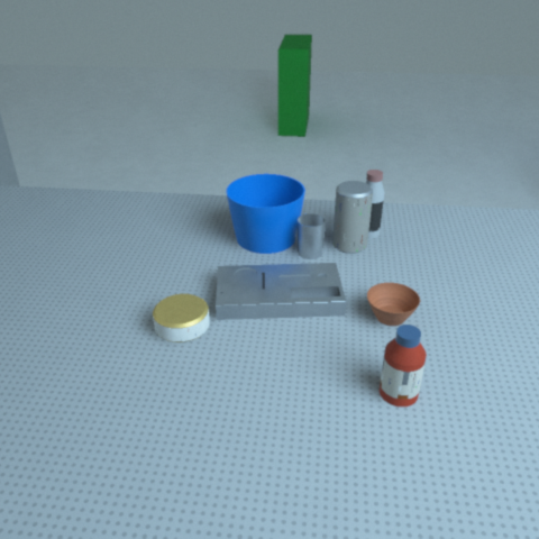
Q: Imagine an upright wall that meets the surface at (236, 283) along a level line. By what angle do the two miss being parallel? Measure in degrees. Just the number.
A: 86
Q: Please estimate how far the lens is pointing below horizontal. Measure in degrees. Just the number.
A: 33
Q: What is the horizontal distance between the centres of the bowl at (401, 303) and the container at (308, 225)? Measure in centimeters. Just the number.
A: 22.8
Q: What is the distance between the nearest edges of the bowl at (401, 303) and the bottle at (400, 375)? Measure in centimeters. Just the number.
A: 9.7
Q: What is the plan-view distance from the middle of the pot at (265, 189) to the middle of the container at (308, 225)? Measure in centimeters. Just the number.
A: 10.0
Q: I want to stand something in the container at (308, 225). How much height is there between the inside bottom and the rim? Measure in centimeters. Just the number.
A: 6.6
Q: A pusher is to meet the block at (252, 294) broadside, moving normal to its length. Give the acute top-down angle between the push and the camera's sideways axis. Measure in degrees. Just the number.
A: 87
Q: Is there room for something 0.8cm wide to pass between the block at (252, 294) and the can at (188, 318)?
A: Yes
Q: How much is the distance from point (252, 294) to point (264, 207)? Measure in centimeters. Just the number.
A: 28.9
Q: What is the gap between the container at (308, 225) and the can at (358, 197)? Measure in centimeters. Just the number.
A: 2.3
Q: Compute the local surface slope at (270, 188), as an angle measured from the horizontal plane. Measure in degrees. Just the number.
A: 82
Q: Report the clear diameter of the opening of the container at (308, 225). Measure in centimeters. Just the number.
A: 4.8
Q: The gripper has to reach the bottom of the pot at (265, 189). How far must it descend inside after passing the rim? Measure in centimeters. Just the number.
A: 10.0
